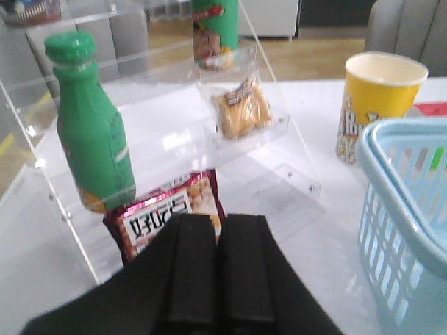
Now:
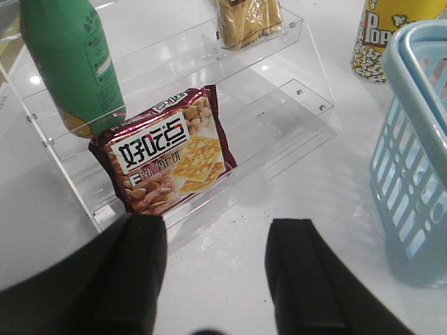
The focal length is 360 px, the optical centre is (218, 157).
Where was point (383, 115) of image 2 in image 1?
[364, 195]
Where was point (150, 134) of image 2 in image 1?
[157, 209]
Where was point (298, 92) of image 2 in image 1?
[289, 175]
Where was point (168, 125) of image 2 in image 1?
[173, 202]
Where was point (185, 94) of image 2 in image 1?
[189, 176]
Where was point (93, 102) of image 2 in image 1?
[110, 183]
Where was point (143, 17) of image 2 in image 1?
[151, 110]
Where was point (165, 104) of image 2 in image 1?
[171, 184]
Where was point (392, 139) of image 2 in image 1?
[372, 216]
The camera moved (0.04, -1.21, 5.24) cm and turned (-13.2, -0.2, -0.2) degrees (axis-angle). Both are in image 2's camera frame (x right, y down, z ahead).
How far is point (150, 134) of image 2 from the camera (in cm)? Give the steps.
Same point in image 1: (157, 209)
Lens distortion: small
Without the rotation = (157, 209) rotated by (13.2, 0.2, 0.2) degrees = (159, 125)
Parallax in x = 159 - 150 = 9 px, too small to triangulate
Depth ≈ 35.9 cm
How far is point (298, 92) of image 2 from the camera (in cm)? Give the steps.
Same point in image 1: (289, 175)
Lens distortion: small
Without the rotation = (289, 175) rotated by (13.2, 0.2, 0.2) degrees = (291, 92)
Parallax in x = 291 - 298 = -7 px, too small to triangulate
Depth ≈ 57.0 cm
